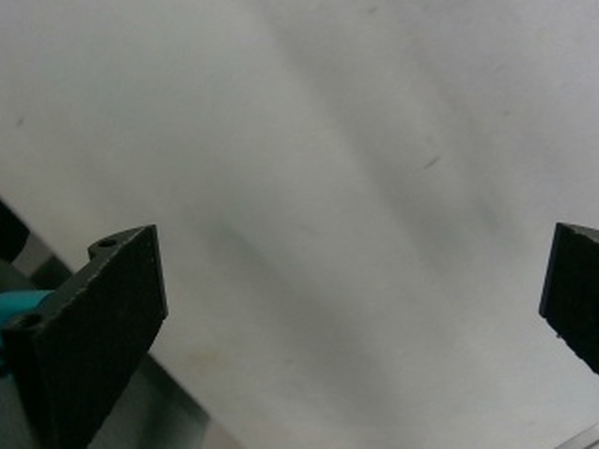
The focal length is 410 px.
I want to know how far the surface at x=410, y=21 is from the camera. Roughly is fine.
4 inches
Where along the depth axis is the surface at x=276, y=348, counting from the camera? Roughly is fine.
5 inches
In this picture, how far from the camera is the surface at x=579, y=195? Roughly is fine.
4 inches
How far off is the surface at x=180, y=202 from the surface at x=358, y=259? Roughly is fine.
2 inches
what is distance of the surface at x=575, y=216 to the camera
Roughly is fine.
4 inches
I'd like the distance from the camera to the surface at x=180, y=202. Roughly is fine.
4 inches
